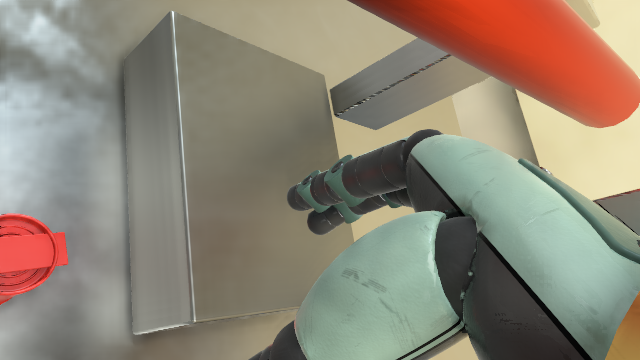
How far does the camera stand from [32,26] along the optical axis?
250 mm

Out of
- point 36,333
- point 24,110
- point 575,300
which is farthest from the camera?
point 24,110

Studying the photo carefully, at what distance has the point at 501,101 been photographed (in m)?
1.01

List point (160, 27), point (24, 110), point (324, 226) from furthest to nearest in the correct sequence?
1. point (160, 27)
2. point (24, 110)
3. point (324, 226)

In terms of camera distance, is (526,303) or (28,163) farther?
(28,163)

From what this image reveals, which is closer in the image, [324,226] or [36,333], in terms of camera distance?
[324,226]

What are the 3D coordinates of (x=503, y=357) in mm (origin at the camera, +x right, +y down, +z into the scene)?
(25, 24, 61)

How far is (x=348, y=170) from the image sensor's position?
0.477 feet

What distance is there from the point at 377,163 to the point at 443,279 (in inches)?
2.42

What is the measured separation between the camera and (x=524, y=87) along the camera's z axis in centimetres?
17.8

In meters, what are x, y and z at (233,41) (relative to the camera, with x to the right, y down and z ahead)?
(-0.054, -0.087, 0.278)

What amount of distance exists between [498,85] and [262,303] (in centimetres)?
94.8

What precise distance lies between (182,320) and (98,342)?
0.05m

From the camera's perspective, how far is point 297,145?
11.51 inches

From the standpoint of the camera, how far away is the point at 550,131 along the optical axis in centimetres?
87.5

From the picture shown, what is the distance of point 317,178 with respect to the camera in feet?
0.54

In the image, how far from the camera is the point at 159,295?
0.22 m

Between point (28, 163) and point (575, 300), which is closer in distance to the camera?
point (575, 300)

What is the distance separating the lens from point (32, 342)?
8.05 inches

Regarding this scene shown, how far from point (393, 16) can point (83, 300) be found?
204 millimetres

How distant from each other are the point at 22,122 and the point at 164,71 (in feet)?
0.25

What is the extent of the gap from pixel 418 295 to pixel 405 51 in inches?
9.74

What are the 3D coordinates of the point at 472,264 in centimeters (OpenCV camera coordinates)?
(2.4, 1.4, 7.1)
